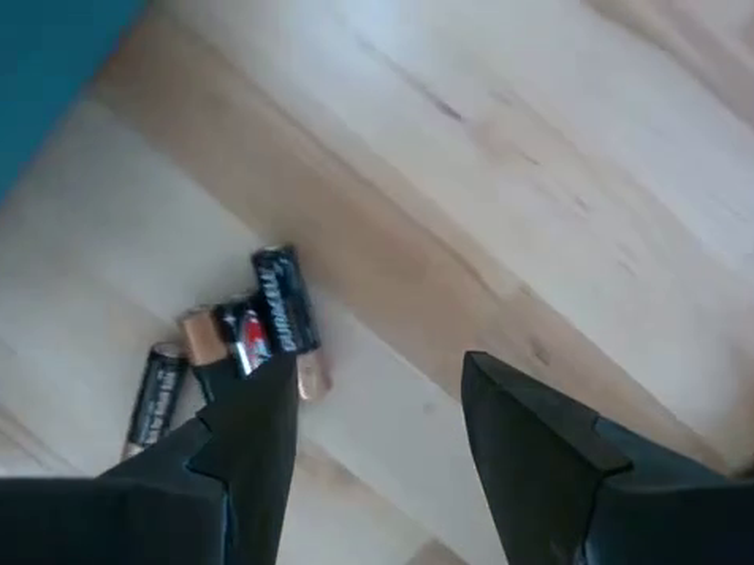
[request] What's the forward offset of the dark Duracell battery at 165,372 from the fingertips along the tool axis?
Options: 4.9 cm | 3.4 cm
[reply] 4.9 cm
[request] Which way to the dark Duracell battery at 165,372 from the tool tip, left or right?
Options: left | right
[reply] left
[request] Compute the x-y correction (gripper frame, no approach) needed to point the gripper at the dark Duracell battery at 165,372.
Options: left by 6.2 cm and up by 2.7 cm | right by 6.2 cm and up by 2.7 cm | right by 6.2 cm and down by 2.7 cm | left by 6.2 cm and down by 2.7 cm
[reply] left by 6.2 cm and down by 2.7 cm
